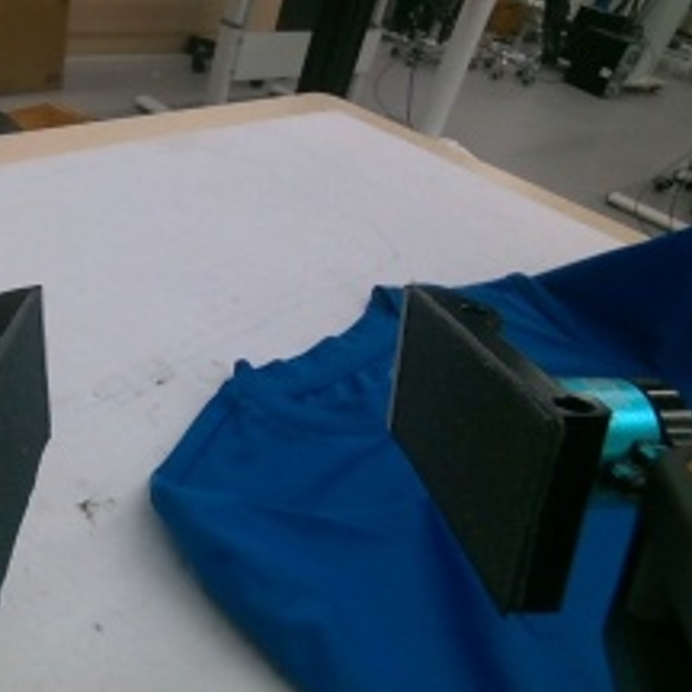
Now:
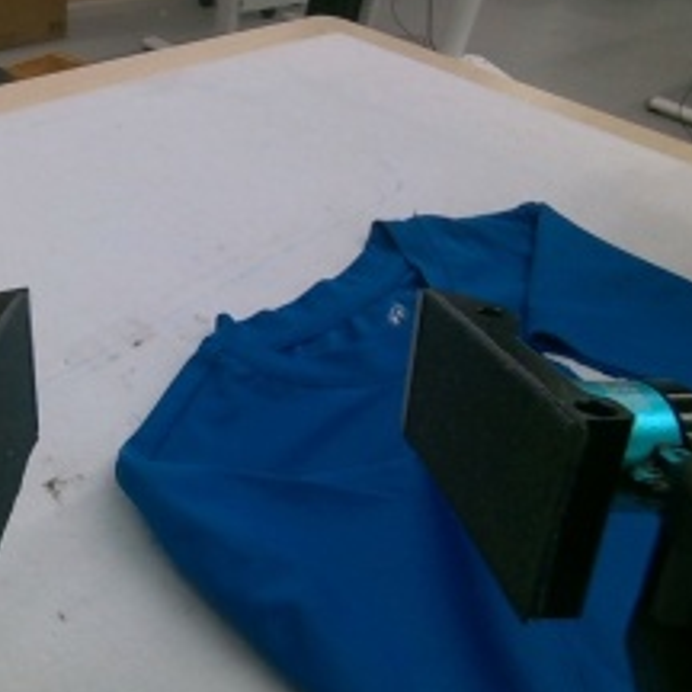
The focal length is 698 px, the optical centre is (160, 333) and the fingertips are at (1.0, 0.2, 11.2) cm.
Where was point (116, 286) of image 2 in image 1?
[140, 328]
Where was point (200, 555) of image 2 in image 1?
[227, 577]
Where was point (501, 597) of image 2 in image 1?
[489, 603]
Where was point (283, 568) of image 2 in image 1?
[304, 591]
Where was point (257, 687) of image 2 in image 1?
out of view
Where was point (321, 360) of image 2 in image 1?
[331, 409]
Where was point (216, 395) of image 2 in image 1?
[236, 434]
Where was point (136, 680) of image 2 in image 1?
[167, 687]
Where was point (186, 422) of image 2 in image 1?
[210, 455]
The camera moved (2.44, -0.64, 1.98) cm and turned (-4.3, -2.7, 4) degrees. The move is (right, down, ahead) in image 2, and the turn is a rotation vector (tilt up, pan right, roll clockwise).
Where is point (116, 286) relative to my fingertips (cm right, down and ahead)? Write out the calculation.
Same point in image 1: (140, 328)
Lens distortion: small
Without the rotation = (140, 328) rotated by (4.3, 2.7, -4) degrees = (171, 276)
Parallax in x = 171 - 116 = 55 px
Pixels from centre = 171 - 160 = 11 px
Depth = (focal length * move right - pixels from centre * move ahead) / parallax = (698 * 2.44 - 11 * 1.98) / 55 = (1703.12 - 21.78) / 55 = 1681.34 / 55 = 30.6 cm
Right of the camera = (x - centre x) * depth / focal length = (116 - 160) * 30.6 / 698 = -1.9 cm
Down from the camera = (y - centre y) * depth / focal length = (286 - 333) * 30.6 / 698 = -2.1 cm
From the fingertips = (right, down, depth) - fingertips = (-1.9, -2.1, 30.6) - (1.0, 0.2, 11.2) = (-2.9, -2.3, 19.4) cm
Between the fingers? no
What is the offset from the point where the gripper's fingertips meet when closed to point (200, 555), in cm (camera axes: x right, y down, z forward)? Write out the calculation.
Same point in image 1: (227, 577)
Lens distortion: small
Without the rotation = (227, 577) rotated by (4.3, 2.7, -4) degrees = (273, 515)
Parallax in x = 273 - 200 = 73 px
Pixels from centre = 273 - 160 = 113 px
Depth = (focal length * move right - pixels from centre * move ahead) / parallax = (698 * 2.44 - 113 * 1.98) / 73 = (1703.12 - 223.74) / 73 = 1479.38 / 73 = 20.3 cm
Right of the camera = (x - centre x) * depth / focal length = (200 - 160) * 20.3 / 698 = 1.2 cm
Down from the camera = (y - centre y) * depth / focal length = (555 - 333) * 20.3 / 698 = 6.5 cm
From the fingertips = (right, down, depth) - fingertips = (1.2, 6.5, 20.3) - (1.0, 0.2, 11.2) = (0.2, 6.3, 9.1) cm
Between the fingers? no
